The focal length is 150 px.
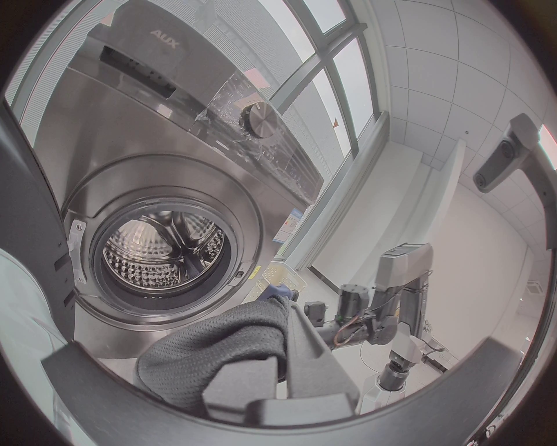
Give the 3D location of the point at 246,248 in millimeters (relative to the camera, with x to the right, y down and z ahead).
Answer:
(-83, 67, 379)

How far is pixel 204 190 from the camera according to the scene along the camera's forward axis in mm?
235

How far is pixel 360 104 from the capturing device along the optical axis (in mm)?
1485

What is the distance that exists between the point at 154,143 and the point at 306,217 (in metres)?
2.059

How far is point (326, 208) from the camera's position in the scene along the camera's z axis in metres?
1.960

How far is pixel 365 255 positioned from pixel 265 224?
2.278 metres

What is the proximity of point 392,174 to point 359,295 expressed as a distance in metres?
2.693

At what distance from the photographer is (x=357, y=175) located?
6.185ft

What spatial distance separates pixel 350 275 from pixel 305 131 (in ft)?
6.885

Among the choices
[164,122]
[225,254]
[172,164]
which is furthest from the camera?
[225,254]

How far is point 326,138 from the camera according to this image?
4.902ft

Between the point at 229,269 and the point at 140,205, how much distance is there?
0.260m

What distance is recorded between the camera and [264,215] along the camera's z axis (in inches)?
13.63

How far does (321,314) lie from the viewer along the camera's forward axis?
0.243m

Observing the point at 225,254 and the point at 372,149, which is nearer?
the point at 225,254

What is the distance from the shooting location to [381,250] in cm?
201.4

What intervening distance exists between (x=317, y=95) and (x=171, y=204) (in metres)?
1.496

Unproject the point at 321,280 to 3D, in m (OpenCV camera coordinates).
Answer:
(0.705, 0.949, 2.308)

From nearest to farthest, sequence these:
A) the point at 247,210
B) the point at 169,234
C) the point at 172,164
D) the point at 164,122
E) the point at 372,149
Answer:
the point at 164,122 → the point at 172,164 → the point at 247,210 → the point at 169,234 → the point at 372,149

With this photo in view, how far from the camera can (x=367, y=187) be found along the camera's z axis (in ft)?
7.368

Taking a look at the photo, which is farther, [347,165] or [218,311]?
[347,165]

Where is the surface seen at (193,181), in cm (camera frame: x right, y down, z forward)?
(-13.3, -6.5, 21.4)
